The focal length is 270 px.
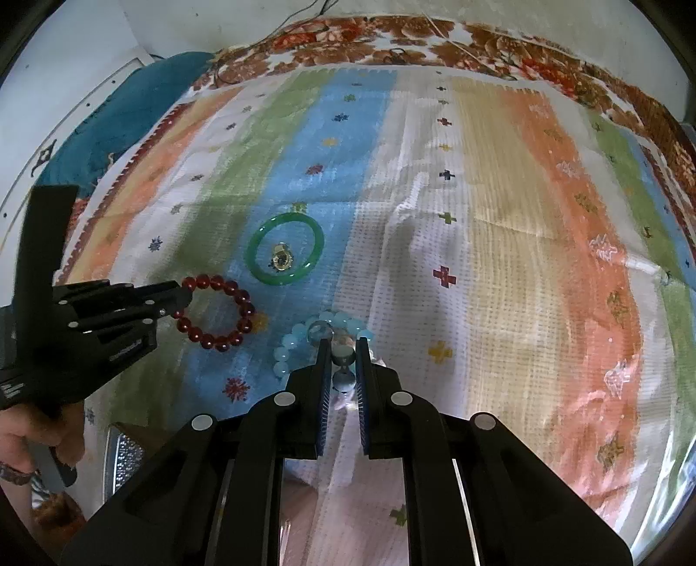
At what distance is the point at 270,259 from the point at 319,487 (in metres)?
0.192

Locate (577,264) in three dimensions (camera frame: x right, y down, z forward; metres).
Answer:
(0.213, -0.019, 0.179)

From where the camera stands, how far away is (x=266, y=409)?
0.073 metres

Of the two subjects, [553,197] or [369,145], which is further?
[369,145]

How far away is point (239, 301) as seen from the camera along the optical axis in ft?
0.703

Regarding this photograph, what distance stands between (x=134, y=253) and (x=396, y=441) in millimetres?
371

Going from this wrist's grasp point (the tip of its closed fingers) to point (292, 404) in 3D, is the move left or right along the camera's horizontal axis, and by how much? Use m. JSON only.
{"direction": "left", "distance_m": 0.018}

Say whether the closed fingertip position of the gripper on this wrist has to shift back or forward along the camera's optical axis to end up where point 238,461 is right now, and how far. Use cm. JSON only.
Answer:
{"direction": "back", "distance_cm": 7.8}

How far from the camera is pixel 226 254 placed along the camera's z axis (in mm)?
247

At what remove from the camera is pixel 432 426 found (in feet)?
0.214

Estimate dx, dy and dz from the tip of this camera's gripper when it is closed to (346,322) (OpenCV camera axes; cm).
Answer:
(-0.2, -0.9, 6.3)

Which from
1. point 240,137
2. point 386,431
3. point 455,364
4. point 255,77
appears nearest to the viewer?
point 386,431

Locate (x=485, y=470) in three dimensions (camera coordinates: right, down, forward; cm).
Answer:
(3.4, 4.6, 4.8)

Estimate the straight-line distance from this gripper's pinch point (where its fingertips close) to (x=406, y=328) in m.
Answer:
0.067

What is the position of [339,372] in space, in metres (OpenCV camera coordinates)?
(-0.004, 0.040, 0.119)

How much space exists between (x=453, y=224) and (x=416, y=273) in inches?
2.34

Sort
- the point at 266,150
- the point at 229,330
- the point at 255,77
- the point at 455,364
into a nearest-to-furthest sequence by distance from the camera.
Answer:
1. the point at 455,364
2. the point at 229,330
3. the point at 266,150
4. the point at 255,77

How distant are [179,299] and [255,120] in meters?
0.331

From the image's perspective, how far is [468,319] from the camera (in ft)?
0.585

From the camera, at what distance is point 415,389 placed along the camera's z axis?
162 millimetres

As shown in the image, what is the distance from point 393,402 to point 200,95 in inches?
32.47

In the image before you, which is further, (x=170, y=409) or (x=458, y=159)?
(x=458, y=159)

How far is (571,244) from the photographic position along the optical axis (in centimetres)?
18.8

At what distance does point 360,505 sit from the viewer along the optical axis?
132 millimetres

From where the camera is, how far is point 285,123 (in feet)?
1.100

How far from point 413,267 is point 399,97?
0.301 metres

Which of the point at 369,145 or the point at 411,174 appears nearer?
the point at 411,174
